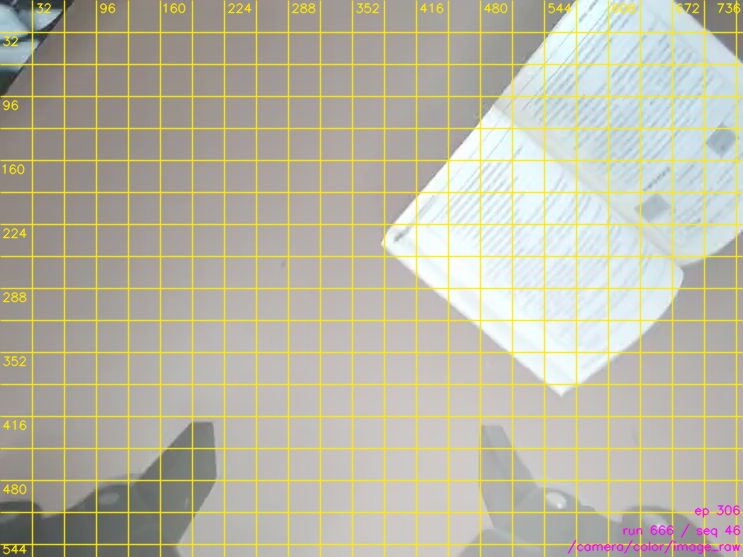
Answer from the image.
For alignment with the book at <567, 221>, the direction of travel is right.
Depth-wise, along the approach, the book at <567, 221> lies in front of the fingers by 258 mm.
